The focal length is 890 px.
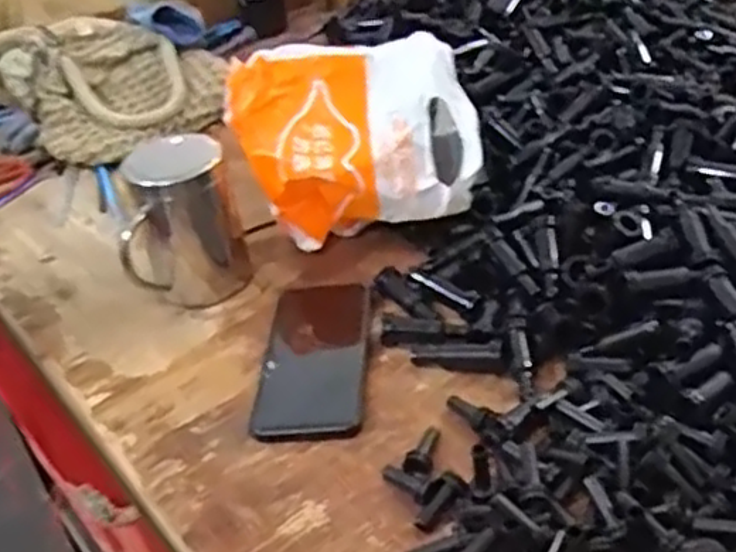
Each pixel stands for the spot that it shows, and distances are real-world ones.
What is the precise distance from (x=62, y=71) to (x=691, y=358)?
76.8cm

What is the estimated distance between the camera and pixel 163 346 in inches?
27.17

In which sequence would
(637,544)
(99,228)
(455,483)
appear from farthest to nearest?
(99,228) > (455,483) > (637,544)

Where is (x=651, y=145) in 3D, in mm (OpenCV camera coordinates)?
(234, -108, 718)

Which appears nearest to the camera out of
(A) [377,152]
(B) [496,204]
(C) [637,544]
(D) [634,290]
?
(C) [637,544]

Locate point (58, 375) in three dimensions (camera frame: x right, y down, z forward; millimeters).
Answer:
(-231, 74, 675)

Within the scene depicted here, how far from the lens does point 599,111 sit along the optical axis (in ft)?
2.569

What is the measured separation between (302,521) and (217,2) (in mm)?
834

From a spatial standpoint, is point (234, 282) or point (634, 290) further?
point (234, 282)

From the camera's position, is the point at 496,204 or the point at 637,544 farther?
the point at 496,204

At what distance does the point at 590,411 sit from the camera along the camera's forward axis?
559mm

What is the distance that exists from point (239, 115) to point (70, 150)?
31.2 centimetres

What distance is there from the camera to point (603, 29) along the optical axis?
0.899 m

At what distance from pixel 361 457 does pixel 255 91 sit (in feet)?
0.986

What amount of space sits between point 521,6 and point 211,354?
23.00 inches

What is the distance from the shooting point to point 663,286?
596 mm

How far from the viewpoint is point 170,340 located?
69.6 cm

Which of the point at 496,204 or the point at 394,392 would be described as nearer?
the point at 394,392

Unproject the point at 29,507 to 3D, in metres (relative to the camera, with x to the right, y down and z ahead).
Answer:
(-0.556, 0.379, 1.497)

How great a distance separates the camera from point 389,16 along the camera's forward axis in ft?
3.639

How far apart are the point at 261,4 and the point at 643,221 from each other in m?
0.721

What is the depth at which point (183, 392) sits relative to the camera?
643 millimetres

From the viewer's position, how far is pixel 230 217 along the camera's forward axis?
75.1 cm
